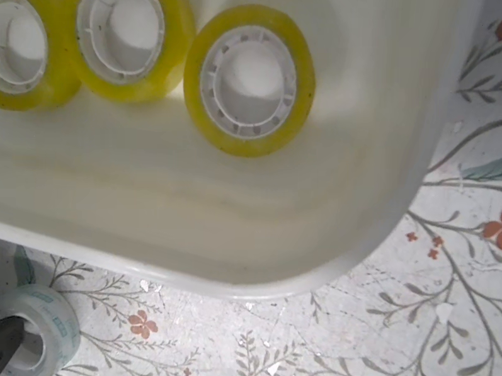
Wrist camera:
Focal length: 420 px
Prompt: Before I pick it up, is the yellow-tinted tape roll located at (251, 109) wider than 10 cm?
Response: No

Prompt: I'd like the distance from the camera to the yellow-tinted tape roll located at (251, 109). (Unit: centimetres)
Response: Approximately 17.1 cm.

